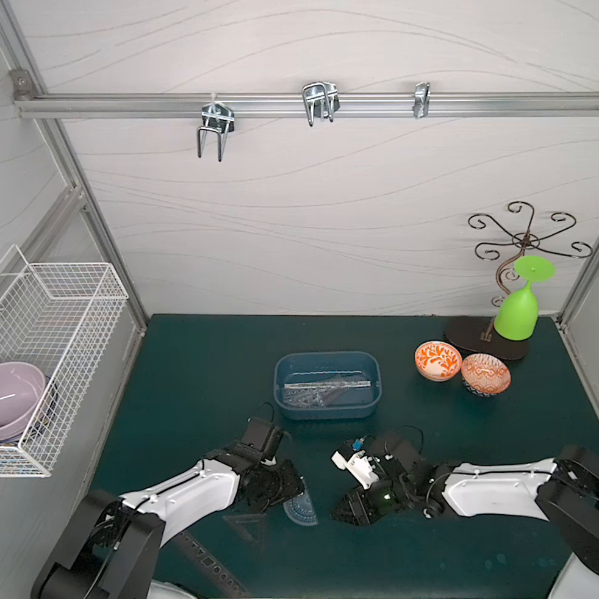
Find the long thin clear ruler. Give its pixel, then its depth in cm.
(320, 385), 107.7 cm
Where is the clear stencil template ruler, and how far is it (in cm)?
(316, 394), 106.4 cm
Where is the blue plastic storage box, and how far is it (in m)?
(308, 385), 1.080 m
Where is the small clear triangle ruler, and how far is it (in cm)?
(255, 532), 86.8 cm
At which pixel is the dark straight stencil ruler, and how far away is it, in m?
(225, 578), 0.815 m
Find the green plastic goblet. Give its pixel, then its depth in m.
(518, 315), 0.928 m
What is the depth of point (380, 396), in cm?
99.7
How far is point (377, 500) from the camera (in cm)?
78.3
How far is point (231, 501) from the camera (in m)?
0.64
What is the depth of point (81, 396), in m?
0.68
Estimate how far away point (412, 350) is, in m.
1.08
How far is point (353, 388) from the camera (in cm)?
108.9
